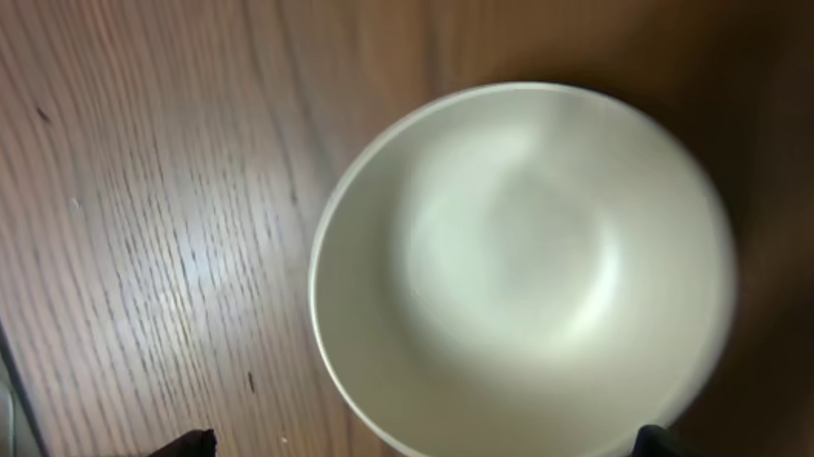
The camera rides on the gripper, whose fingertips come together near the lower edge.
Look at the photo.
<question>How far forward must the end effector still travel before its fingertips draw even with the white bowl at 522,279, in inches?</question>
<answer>6.6 inches</answer>
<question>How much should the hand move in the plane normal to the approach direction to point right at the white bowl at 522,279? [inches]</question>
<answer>right by 2.3 inches / down by 1.8 inches</answer>
